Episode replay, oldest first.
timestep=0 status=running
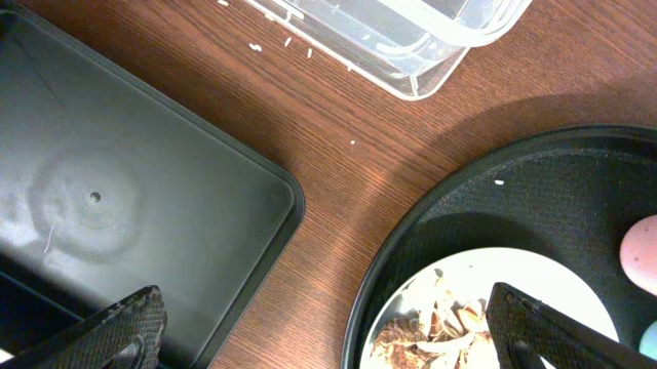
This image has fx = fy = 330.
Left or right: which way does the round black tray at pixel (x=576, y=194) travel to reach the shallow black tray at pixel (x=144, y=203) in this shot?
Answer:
left
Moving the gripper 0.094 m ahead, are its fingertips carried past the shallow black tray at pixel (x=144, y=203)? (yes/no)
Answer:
no
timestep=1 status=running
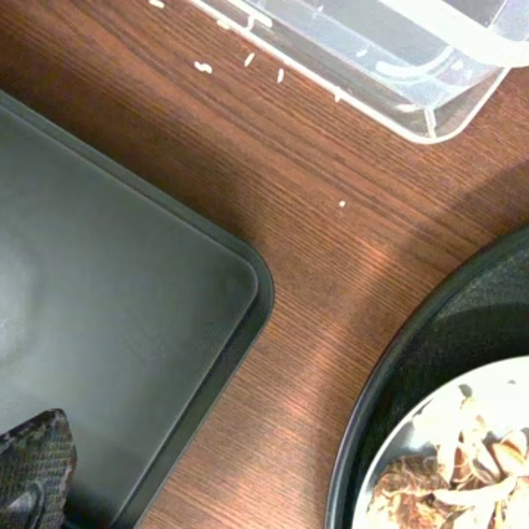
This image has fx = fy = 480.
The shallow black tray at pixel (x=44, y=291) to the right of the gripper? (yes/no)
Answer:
no
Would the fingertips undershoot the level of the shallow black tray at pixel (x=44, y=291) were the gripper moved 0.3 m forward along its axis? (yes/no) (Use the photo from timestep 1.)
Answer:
no
